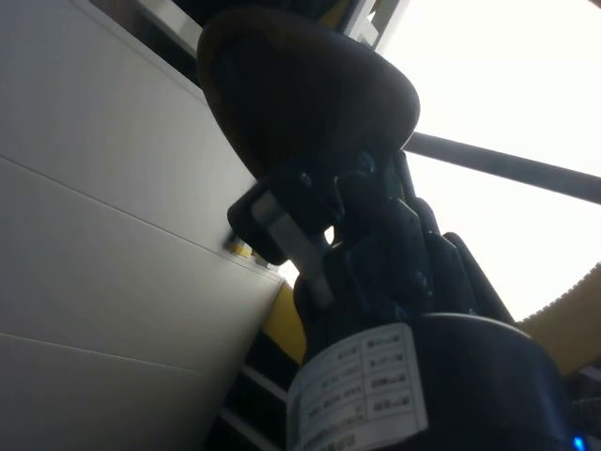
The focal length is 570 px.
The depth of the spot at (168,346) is 219 centimetres.
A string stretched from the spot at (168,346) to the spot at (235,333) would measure 41 centimetres.
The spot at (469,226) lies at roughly 236 centimetres from the camera.
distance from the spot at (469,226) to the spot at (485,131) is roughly 39 centimetres
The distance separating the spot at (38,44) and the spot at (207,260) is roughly 102 centimetres.
